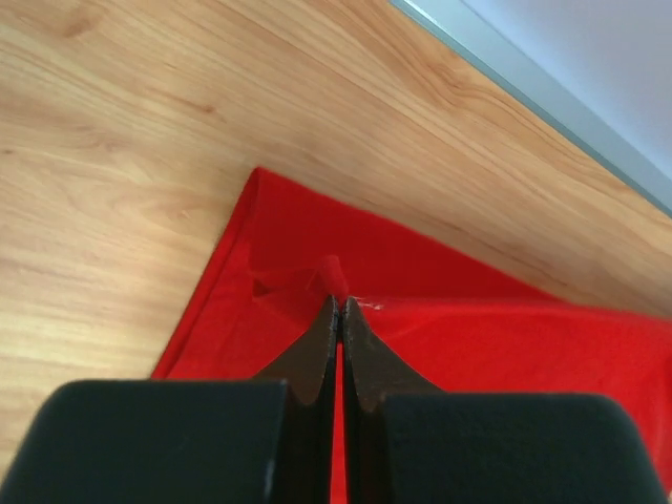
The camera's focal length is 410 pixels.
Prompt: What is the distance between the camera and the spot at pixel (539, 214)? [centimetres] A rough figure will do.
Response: 30 centimetres

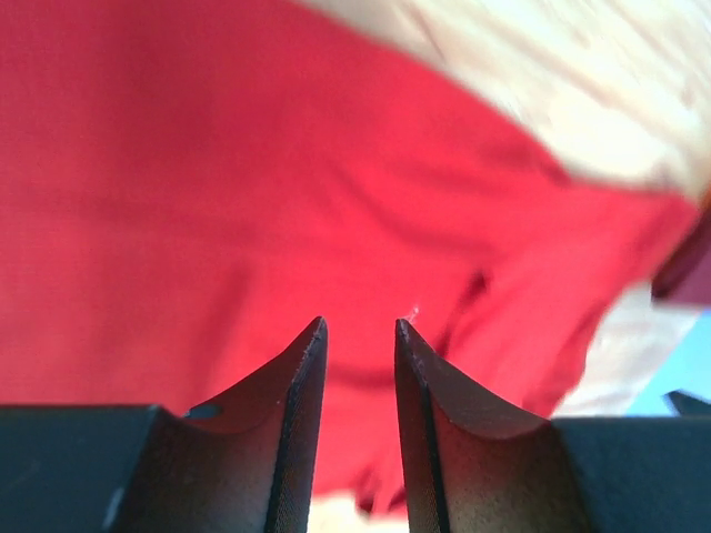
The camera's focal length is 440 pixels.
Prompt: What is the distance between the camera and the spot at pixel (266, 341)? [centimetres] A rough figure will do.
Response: 26 centimetres

